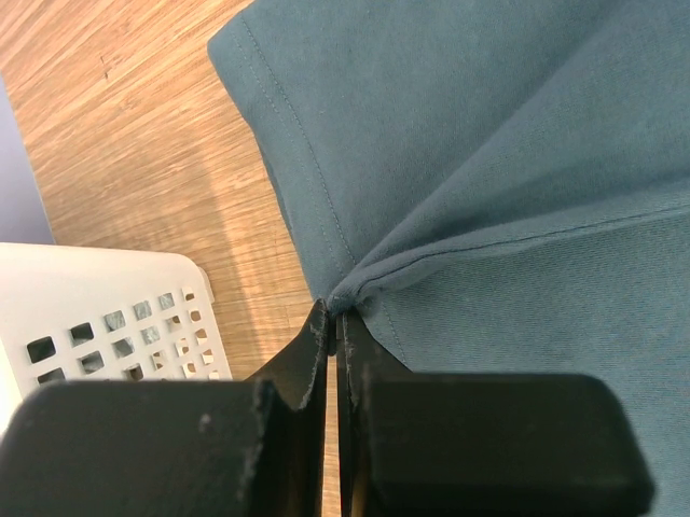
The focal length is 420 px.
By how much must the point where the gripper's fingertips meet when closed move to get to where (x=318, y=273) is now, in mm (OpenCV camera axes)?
(-8, -13, 25)

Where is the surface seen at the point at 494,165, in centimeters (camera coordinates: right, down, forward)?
(4.7, -3.0, 13.2)

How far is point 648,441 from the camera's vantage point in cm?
12.9

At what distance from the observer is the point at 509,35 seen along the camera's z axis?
0.125 metres

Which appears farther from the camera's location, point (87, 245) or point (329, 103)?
point (87, 245)

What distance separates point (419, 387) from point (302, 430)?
1.9 cm

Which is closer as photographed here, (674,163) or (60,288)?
(674,163)

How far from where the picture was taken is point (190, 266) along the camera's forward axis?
8.08 inches

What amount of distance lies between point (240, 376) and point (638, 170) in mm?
191

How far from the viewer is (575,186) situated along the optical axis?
124mm

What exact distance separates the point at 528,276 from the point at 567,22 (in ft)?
0.244

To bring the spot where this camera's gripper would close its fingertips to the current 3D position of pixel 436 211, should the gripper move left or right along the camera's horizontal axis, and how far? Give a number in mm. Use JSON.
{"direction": "right", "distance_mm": 34}

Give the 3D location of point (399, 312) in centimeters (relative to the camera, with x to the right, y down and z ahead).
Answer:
(2.0, 2.0, 16.1)

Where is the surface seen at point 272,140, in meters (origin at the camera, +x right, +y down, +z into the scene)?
(-0.030, -0.049, 0.173)

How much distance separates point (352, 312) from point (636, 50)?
0.108m

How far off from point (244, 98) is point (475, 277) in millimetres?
117

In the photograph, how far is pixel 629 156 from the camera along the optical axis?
0.382 ft

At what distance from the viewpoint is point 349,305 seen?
153 millimetres

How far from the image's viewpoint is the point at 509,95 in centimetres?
12.9

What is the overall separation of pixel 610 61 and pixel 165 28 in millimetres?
183

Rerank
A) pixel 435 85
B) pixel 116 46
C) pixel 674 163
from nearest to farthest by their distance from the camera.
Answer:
pixel 674 163
pixel 435 85
pixel 116 46

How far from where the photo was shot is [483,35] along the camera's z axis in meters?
0.128

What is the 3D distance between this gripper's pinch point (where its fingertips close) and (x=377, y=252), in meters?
0.027

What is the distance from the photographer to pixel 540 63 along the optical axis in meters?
0.123

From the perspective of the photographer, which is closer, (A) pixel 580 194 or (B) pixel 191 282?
(A) pixel 580 194

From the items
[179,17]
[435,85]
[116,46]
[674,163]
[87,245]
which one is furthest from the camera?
[87,245]

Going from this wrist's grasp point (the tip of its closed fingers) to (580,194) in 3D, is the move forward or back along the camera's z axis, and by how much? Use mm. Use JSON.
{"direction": "back", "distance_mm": 25}
